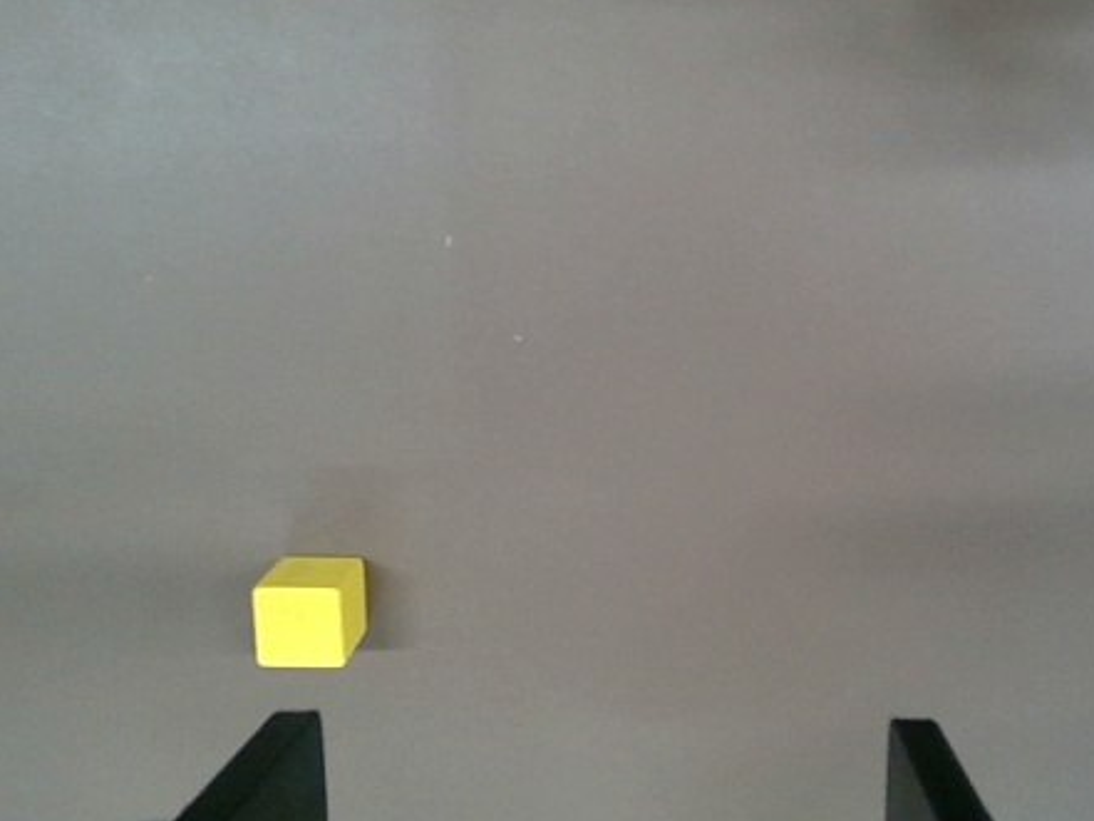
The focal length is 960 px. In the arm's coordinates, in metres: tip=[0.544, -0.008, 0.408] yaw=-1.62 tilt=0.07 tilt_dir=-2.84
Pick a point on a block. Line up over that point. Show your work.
Block: at (311, 606)
Spot straight below the gripper: (637, 371)
Offset right in the image: about -0.187 m
Offset up in the image: about -0.126 m
Image right, in the arm's axes = (cos(yaw), sin(yaw)) = (cos(-1.62), sin(-1.62)) = (-0.049, -0.999)
Image up, in the arm's axes = (-sin(yaw), cos(yaw)) = (0.999, -0.049)
Move = offset right * image right + offset up * image up = -0.187 * (-0.049, -0.999) + (-0.126) * (0.999, -0.049) = (-0.117, 0.193) m
Goal = tip + move = (0.544, -0.008) + (-0.117, 0.193) = (0.427, 0.185) m
Length of the move = sqrt((-0.117)^2 + 0.193^2) = 0.226 m
Lined up to begin with (within 0.02 m)? 0.226 >= 0.02, so no
